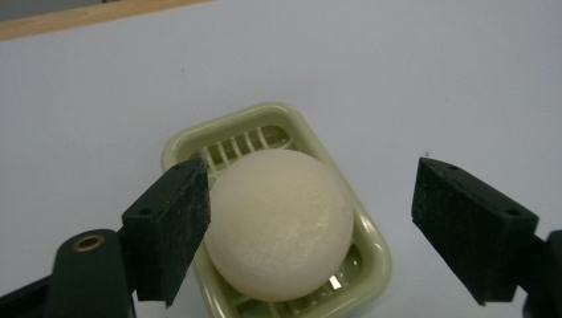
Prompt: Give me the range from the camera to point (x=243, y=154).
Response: 179 mm from the camera.

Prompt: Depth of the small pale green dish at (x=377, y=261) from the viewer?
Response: 131 mm or so.

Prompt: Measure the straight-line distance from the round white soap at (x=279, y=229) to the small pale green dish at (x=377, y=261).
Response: That's roughly 51 mm.

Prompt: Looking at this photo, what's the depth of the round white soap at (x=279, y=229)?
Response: Somewhere near 115 mm.

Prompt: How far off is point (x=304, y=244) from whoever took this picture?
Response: Depth: 113 mm.

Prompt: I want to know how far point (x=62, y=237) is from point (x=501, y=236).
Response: roughly 200 mm

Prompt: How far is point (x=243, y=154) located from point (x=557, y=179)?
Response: I get 210 mm.

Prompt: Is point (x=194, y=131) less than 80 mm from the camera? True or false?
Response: false

